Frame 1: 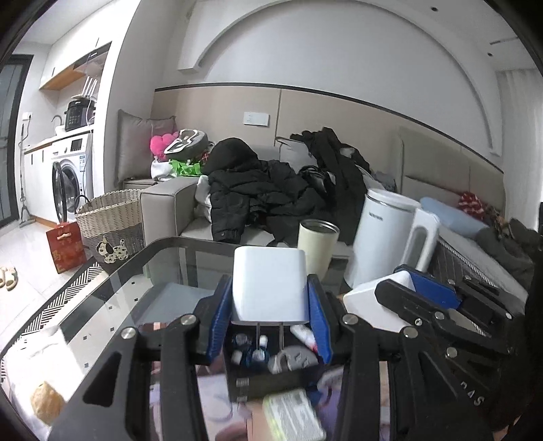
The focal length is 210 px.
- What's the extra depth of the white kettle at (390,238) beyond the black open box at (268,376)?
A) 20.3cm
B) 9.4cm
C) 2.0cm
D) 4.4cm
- A
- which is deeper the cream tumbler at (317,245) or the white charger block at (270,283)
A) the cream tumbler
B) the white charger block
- A
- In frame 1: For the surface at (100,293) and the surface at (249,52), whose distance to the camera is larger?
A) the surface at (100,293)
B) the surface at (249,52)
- B
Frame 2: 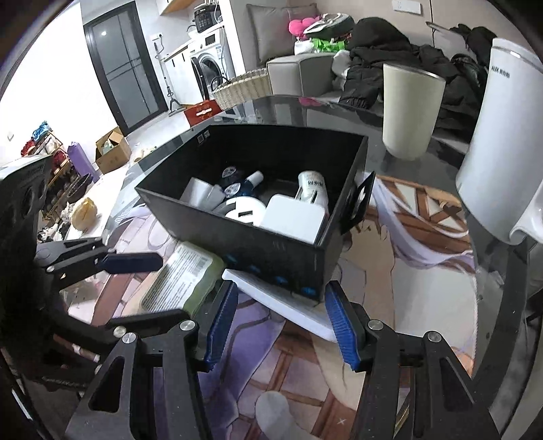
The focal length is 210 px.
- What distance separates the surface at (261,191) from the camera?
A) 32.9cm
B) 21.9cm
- B
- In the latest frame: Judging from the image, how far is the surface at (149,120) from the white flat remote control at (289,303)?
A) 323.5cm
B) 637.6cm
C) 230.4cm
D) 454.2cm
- A
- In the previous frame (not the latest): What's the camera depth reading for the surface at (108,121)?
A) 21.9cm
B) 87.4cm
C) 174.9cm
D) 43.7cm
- B
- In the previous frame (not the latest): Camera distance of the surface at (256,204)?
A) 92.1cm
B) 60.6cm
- A
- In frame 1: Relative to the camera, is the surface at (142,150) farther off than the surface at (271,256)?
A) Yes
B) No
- A
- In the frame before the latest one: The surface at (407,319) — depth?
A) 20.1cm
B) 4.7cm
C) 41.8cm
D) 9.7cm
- D
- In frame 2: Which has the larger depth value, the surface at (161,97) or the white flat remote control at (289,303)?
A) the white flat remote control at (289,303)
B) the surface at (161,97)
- B
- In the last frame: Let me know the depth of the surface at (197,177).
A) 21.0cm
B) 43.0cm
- A
